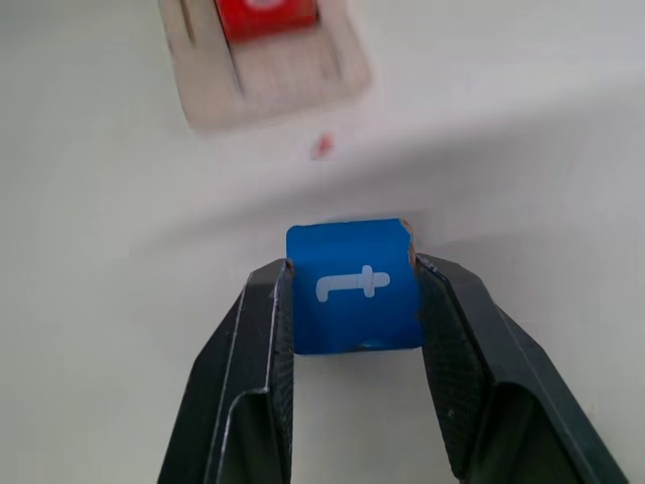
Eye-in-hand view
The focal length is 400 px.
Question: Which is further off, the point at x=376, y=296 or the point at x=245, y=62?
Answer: the point at x=245, y=62

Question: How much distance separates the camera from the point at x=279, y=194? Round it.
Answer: 13cm

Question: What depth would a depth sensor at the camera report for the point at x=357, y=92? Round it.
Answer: 13cm

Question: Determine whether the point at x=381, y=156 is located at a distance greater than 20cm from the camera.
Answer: nope

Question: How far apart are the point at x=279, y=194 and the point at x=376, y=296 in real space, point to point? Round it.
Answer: 5cm

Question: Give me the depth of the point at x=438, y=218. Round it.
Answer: 12cm

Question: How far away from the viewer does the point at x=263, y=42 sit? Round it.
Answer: 14cm

